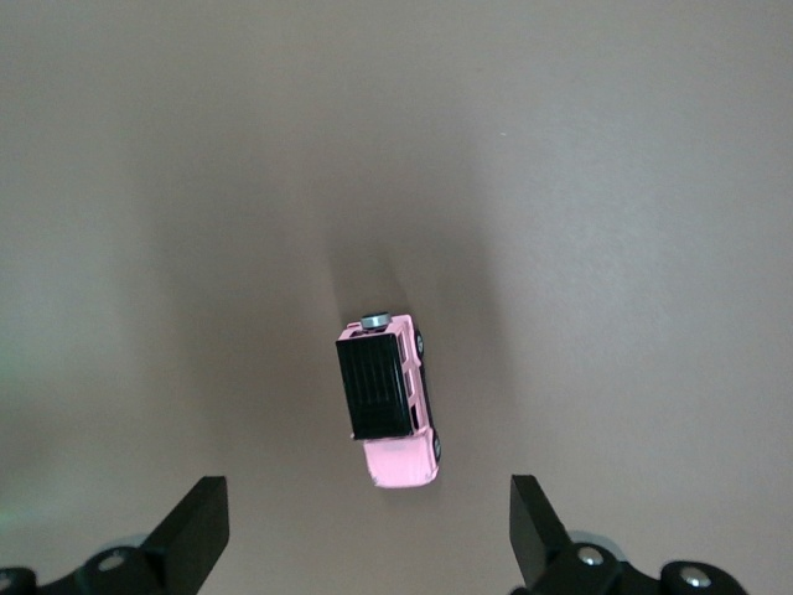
Query: Tool tip moves 30 cm along its heading. Still short of the pink jeep toy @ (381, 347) afterwards?
Options: Yes | No
Result: No
Query: aligned with the pink jeep toy within 1 cm?
Options: Yes | No
Result: No
